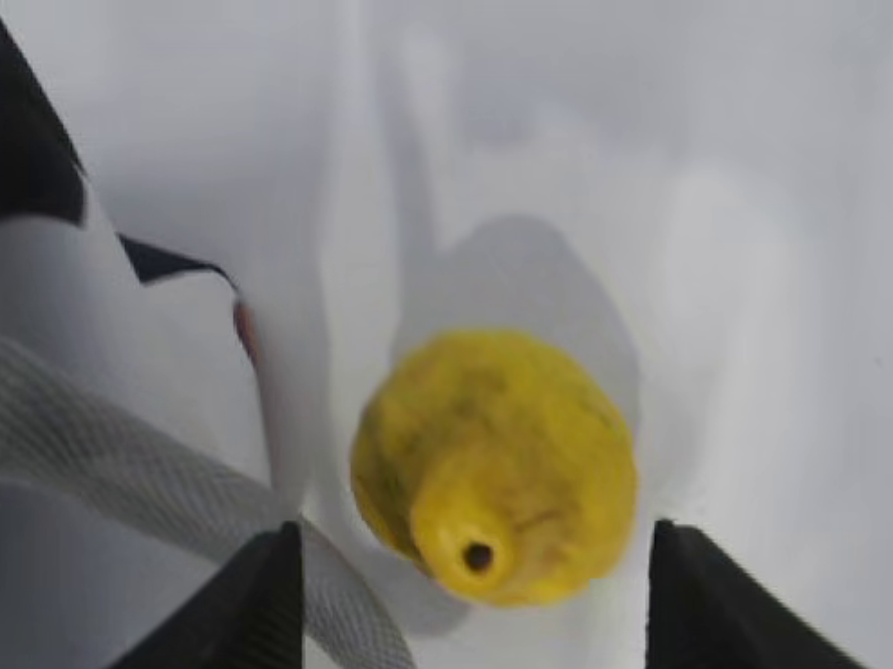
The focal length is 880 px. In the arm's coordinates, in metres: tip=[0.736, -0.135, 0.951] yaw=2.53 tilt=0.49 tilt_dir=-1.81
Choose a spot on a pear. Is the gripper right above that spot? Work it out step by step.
Pear: at (496, 469)
Going straight down, the gripper lands at: (518, 535)
Error right in the picture: about -0.006 m
Error up in the picture: about 0.013 m
Picture right, in the arm's axes = (cos(yaw), sin(yaw)) = (cos(2.53), sin(2.53)) = (-0.819, 0.574)
Picture up, in the arm's axes = (-sin(yaw), cos(yaw)) = (-0.574, -0.819)
Move = error right * picture right + error up * picture up = -0.006 * (-0.819, 0.574) + 0.013 * (-0.574, -0.819) = (-0.003, -0.014) m
Goal = tip + move = (0.736, -0.135) + (-0.003, -0.014) = (0.733, -0.149) m
Length of the move = sqrt((-0.003)^2 + (-0.014)^2) = 0.014 m
Lined up (within 0.02 m)? 0.014 < 0.02, so yes
